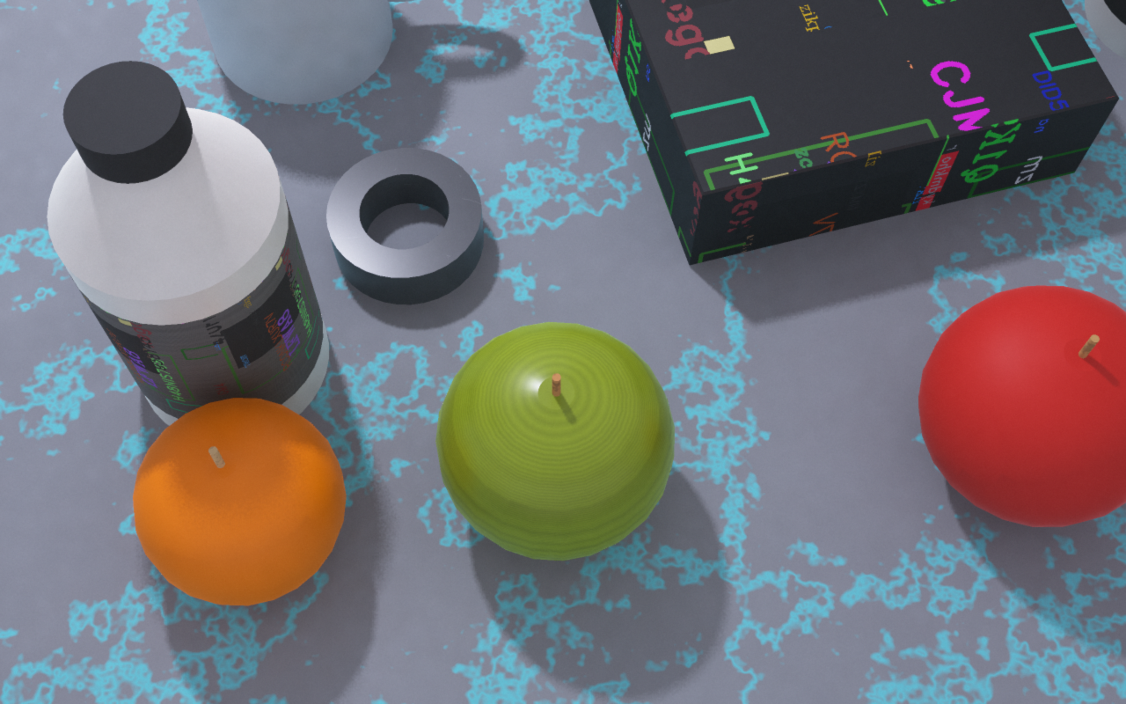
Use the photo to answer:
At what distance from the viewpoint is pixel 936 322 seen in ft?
1.582

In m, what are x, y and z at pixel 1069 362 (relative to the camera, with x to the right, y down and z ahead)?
(0.149, 0.003, 0.396)

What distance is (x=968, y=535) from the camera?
445 millimetres

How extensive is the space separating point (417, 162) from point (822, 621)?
0.215m

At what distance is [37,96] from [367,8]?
137 mm

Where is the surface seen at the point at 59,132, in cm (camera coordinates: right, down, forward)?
(-19.3, -8.4, 51.6)

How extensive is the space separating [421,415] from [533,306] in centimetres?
5.8

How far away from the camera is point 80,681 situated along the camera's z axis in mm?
420

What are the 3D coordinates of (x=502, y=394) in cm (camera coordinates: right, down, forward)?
(-1.8, 1.2, 39.3)

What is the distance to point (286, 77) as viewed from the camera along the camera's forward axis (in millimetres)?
509

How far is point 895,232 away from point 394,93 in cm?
20.0

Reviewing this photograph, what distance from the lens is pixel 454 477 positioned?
40.3 cm

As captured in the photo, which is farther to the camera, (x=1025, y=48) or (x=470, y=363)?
(x=1025, y=48)

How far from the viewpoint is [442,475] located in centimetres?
41.2

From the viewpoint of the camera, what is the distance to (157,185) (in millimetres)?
356

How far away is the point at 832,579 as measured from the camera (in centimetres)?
43.8

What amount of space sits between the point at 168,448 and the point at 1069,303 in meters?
0.275

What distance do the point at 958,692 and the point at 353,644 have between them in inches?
7.52

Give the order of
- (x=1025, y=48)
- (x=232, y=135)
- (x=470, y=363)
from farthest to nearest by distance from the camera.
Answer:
1. (x=1025, y=48)
2. (x=470, y=363)
3. (x=232, y=135)

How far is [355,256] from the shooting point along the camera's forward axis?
1.542 feet

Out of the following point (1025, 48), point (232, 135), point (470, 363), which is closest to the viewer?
point (232, 135)

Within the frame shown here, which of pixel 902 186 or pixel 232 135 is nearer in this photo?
pixel 232 135
